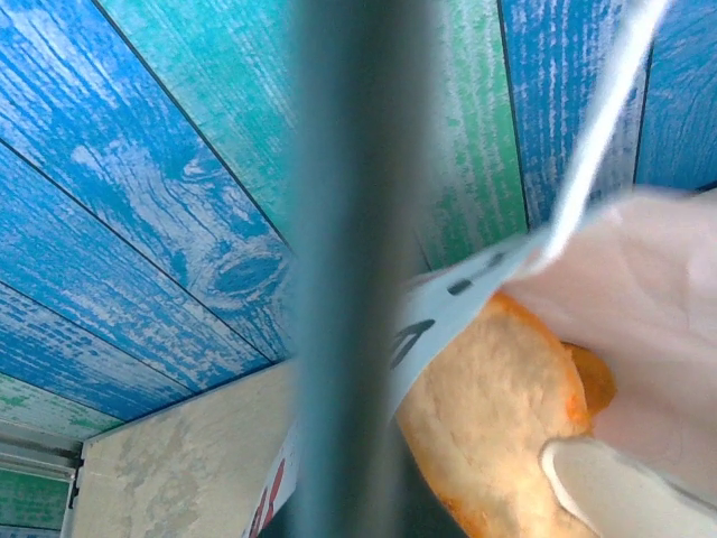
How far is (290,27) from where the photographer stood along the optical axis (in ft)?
0.759

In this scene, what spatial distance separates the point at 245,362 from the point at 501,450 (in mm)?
354

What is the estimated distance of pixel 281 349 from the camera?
449 mm

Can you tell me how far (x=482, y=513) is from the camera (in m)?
0.140

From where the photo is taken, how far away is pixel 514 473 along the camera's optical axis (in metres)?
0.142

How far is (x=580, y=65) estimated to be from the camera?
283 mm

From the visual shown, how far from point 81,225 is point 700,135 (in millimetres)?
473

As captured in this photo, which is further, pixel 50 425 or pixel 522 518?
pixel 50 425

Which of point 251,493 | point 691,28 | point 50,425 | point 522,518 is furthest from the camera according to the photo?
point 50,425

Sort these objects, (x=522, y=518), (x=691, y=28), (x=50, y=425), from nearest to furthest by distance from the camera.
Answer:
(x=522, y=518) < (x=691, y=28) < (x=50, y=425)

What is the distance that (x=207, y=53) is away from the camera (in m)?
0.232

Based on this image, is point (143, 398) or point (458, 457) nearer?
point (458, 457)

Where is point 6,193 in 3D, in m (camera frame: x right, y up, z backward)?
(-0.216, 0.046, -0.264)

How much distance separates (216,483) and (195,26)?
0.363 m

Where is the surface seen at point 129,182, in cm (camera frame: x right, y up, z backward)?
(-14.8, 5.6, -27.8)

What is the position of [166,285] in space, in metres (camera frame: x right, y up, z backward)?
(-0.157, -0.013, -0.353)

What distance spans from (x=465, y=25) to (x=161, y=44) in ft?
0.548

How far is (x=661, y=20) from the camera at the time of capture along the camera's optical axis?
27.1cm

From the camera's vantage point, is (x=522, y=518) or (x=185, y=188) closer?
(x=522, y=518)

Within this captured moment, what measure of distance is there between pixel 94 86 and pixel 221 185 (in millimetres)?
90

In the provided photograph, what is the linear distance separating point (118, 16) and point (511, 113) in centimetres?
24.0

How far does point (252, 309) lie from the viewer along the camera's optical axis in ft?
1.301

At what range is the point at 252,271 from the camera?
36.2 cm
